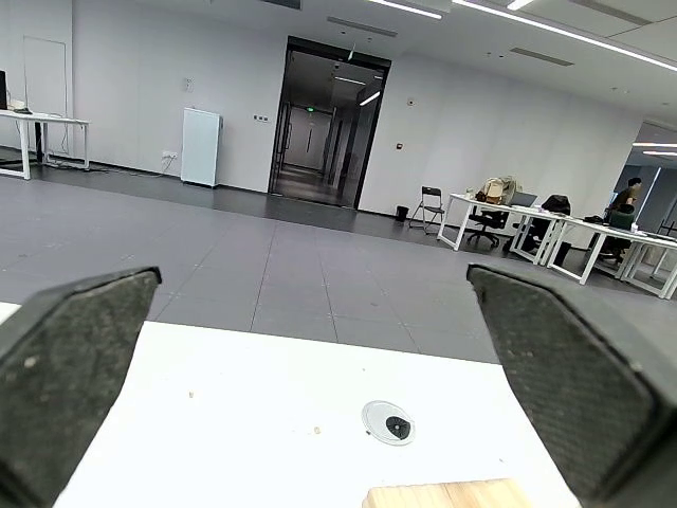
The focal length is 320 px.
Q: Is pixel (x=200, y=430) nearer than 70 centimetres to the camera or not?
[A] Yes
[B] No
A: A
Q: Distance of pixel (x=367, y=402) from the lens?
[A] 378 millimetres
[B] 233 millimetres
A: A
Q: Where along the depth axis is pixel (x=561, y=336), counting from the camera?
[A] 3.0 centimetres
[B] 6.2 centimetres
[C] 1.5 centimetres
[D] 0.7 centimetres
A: B
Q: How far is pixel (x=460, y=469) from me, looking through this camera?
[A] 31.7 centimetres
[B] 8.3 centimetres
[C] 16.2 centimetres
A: A
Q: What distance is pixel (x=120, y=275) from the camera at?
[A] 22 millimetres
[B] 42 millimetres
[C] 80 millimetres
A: C
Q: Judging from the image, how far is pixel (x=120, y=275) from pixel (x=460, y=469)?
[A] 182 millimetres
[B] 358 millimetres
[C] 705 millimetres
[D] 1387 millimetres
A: B
